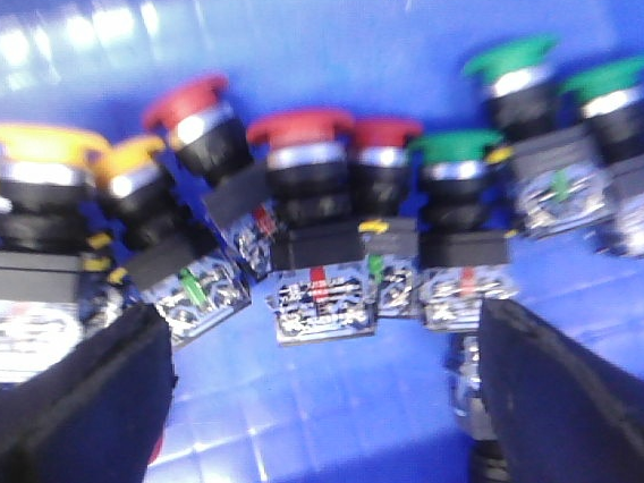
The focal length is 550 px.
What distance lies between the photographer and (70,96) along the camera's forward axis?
22.6cm

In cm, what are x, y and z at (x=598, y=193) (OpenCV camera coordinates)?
(10.8, -1.9, 21.9)

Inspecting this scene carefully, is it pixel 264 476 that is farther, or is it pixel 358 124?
pixel 264 476

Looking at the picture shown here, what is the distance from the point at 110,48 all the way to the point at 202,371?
0.458 feet

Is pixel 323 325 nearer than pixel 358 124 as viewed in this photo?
Yes

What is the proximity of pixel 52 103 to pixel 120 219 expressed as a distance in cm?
6.2

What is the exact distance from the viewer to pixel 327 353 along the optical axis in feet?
0.790

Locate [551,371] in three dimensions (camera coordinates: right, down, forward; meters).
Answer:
(0.034, 0.019, 0.085)

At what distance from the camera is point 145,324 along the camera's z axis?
0.326 ft

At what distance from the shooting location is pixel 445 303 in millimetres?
215

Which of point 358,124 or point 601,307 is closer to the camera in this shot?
point 358,124

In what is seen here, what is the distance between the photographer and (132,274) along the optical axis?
204 millimetres

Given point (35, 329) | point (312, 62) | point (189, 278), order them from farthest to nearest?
point (312, 62), point (189, 278), point (35, 329)

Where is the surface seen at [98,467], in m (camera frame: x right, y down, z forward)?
(-0.032, 0.032, 0.082)

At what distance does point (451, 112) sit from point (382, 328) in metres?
0.099

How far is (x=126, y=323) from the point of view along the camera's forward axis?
0.098 meters

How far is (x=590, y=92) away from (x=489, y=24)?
0.180 ft

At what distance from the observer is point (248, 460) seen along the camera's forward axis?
0.777 feet

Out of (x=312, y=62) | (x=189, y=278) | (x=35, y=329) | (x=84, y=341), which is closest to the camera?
(x=84, y=341)

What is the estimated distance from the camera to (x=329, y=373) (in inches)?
9.48

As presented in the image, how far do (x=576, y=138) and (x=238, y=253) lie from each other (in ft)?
0.454

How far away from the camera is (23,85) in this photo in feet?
0.736

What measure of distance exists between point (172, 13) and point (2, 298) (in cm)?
13.2
